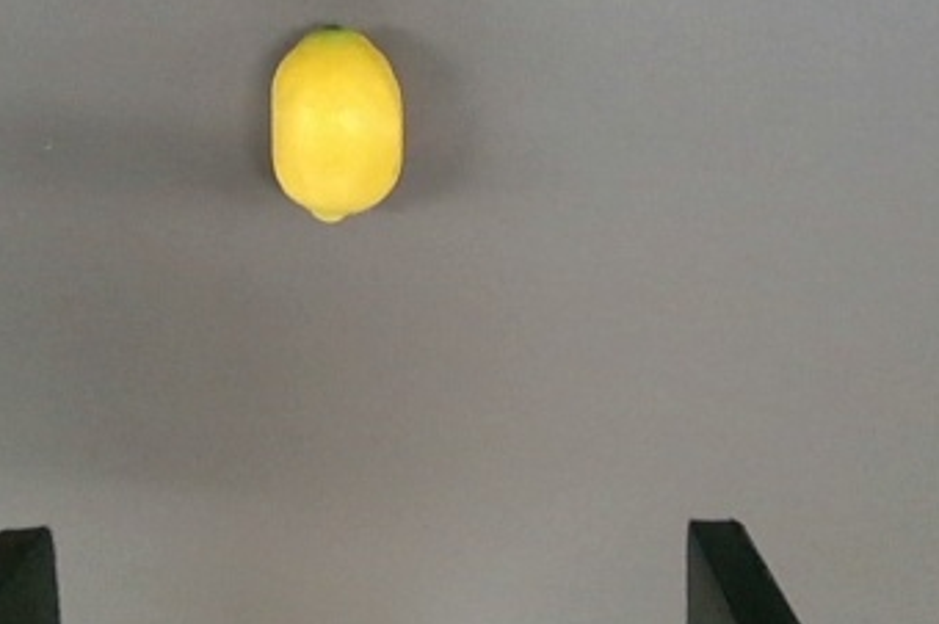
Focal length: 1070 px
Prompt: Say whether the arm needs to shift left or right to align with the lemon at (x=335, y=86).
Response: The answer is left.

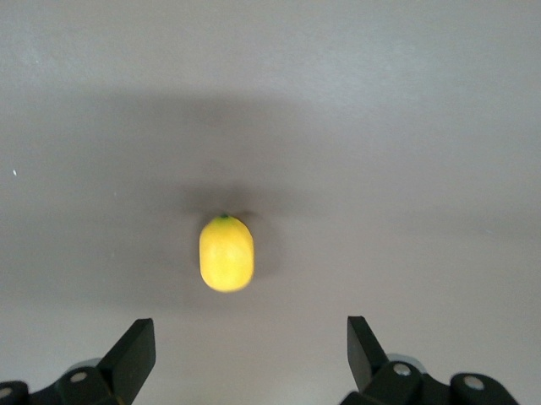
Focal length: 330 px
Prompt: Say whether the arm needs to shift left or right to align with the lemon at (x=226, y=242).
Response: The answer is left.

